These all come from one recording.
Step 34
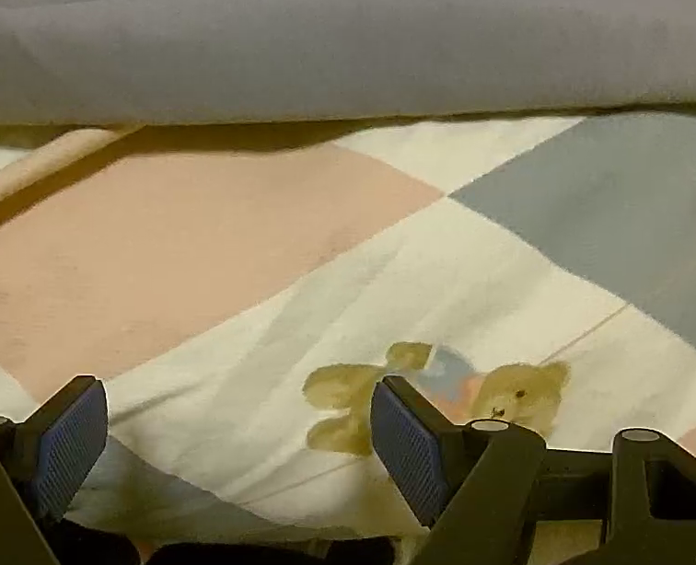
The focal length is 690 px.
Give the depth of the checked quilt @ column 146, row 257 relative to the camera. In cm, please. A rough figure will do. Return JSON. {"estimate_cm": 22}
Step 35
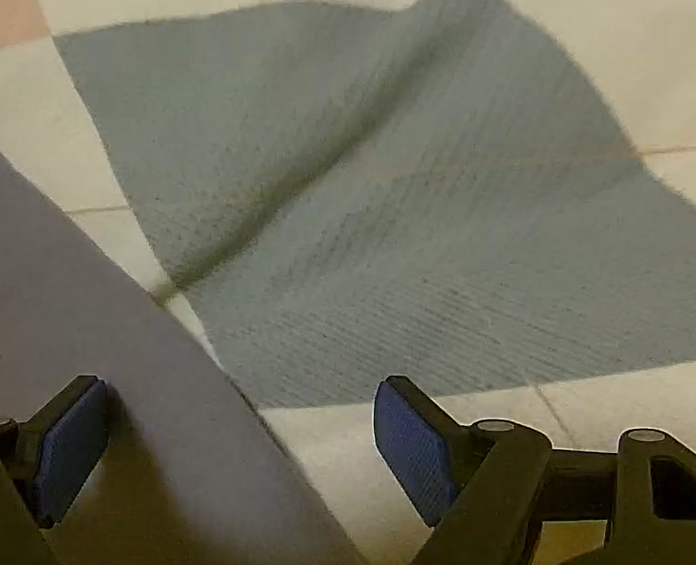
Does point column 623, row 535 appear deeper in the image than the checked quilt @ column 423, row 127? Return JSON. {"estimate": false}
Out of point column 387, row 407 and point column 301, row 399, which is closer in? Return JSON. {"estimate": "point column 387, row 407"}
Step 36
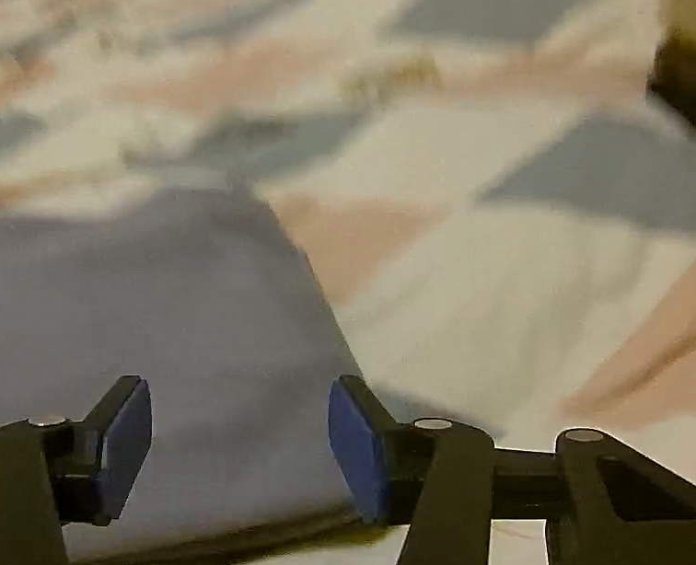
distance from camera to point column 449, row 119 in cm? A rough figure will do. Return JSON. {"estimate_cm": 45}
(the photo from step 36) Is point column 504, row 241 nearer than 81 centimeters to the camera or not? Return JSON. {"estimate": true}
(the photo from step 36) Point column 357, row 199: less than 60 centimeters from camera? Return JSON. {"estimate": true}
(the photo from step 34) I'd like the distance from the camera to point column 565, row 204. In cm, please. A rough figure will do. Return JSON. {"estimate_cm": 22}
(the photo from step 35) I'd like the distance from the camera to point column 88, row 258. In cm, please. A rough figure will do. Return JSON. {"estimate_cm": 18}
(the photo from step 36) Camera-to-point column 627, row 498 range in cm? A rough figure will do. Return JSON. {"estimate_cm": 8}
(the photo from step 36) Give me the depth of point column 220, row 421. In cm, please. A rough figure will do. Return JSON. {"estimate_cm": 25}
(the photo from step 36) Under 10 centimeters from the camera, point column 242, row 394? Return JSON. {"estimate": false}
